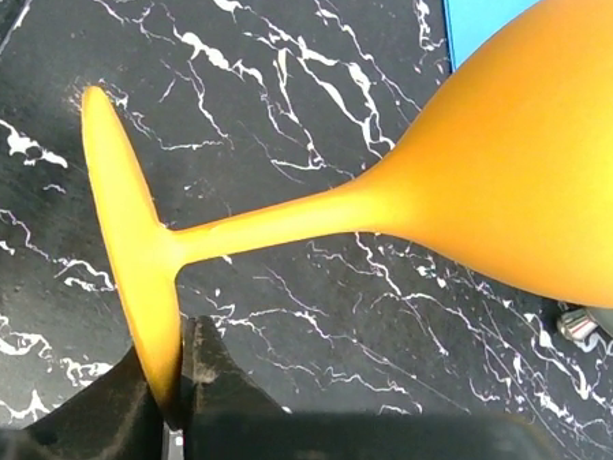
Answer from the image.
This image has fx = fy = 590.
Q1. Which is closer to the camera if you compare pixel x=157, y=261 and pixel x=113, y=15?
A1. Pixel x=157, y=261

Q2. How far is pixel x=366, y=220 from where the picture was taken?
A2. About 13.3 centimetres

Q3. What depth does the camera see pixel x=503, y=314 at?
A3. About 46.8 centimetres

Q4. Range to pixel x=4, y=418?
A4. About 20.9 centimetres

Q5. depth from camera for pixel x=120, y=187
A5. About 11.2 centimetres

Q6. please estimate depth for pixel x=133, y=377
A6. About 9.5 centimetres

